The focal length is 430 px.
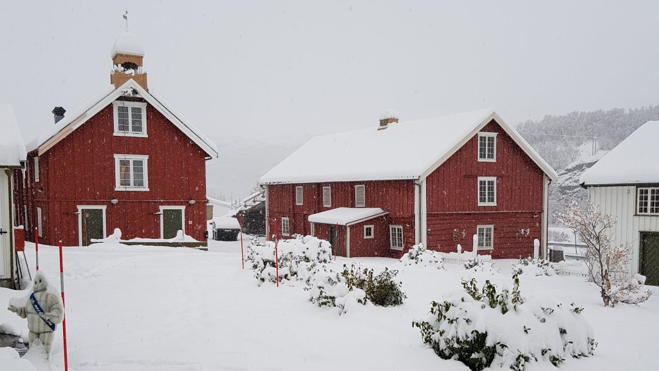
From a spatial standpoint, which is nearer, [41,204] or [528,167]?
[41,204]

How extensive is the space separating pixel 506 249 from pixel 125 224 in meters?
21.8

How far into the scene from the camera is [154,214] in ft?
75.6

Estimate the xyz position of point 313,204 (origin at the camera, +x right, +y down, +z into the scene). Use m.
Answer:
(-1.11, 1.33, 30.16)

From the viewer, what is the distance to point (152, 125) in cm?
2309

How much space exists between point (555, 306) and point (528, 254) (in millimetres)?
21175

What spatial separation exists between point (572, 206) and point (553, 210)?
68192 millimetres

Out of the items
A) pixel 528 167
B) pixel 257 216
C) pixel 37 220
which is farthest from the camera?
pixel 257 216

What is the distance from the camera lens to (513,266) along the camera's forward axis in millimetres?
20109

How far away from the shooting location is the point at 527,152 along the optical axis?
1038 inches

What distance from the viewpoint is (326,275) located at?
1080 cm

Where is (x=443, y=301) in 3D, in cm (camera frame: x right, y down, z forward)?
(205, 207, 769)

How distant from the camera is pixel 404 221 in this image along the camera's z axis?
24375 millimetres

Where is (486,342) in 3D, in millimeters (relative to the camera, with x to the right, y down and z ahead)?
(2505, 2505, 6836)

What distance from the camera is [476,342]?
22.6 ft

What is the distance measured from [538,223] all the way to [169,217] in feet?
73.5

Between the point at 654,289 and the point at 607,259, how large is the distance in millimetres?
5762

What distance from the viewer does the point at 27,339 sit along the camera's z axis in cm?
792

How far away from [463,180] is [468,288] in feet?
58.8

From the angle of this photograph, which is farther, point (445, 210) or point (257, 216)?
point (257, 216)

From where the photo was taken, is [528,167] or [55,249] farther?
[528,167]

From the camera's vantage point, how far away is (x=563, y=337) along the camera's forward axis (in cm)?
727

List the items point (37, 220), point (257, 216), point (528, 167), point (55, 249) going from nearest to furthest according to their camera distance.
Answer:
1. point (55, 249)
2. point (37, 220)
3. point (528, 167)
4. point (257, 216)
